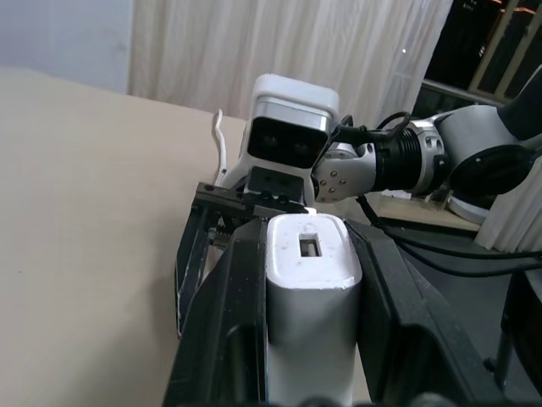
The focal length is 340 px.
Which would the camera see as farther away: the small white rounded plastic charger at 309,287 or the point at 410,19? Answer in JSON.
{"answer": "point at 410,19"}

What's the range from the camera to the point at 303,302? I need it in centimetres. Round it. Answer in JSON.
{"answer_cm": 7}

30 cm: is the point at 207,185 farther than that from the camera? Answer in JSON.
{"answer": false}

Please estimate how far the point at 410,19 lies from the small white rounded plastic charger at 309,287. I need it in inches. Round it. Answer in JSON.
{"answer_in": 60}

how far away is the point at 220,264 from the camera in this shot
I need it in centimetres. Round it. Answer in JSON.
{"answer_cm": 7}

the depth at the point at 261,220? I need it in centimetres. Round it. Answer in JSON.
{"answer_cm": 10}

